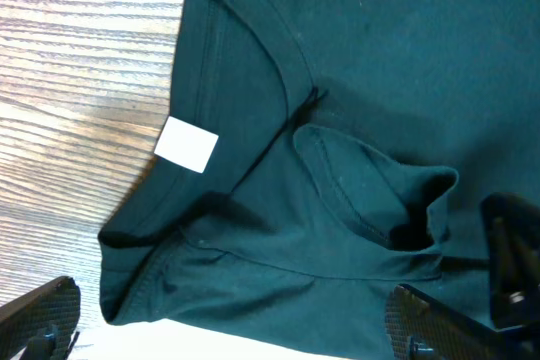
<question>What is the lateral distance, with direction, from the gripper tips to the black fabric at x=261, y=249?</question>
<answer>1.9 cm right</answer>
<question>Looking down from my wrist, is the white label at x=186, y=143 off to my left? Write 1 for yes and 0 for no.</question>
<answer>1</answer>
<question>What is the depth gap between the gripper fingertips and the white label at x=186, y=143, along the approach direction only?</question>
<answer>13.4 cm</answer>
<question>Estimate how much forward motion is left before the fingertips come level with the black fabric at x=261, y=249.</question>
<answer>12.2 cm</answer>
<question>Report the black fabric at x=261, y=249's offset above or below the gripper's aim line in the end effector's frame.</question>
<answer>7.9 cm down</answer>
